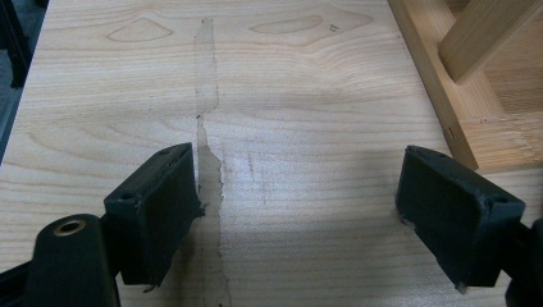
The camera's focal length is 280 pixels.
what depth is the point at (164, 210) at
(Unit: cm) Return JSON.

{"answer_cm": 7.0}

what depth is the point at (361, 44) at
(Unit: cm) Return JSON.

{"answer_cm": 13.3}

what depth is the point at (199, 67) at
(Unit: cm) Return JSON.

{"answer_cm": 12.7}

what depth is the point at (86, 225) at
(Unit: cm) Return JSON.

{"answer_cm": 6.0}

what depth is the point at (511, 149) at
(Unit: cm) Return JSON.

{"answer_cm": 10.1}

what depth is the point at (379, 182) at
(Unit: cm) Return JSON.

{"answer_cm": 10.5}

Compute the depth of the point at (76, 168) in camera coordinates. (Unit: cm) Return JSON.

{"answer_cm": 10.7}

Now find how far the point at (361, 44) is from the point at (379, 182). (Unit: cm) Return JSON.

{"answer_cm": 7.0}

